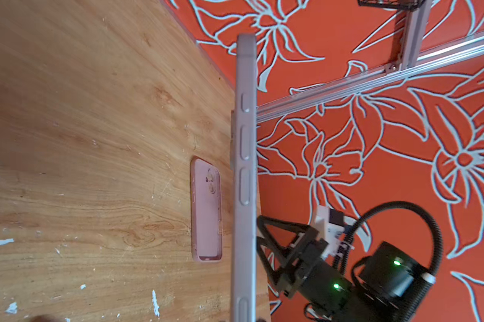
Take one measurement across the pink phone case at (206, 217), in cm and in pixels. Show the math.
Actual span ≈ 15.1 cm
Edge pixels: (205, 161), (207, 261)
Apparent span = √((207 - 205)² + (261 - 161)²) = 100 px
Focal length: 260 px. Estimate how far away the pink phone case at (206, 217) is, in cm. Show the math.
Depth = focal length × actual span / apparent span = 260 × 15.1 / 100 = 39.3 cm
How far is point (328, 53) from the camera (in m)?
0.60
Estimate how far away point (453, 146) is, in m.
0.57
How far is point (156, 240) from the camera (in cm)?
31.0
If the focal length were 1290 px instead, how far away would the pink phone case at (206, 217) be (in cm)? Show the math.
Depth = focal length × actual span / apparent span = 1290 × 15.1 / 100 = 194.8 cm
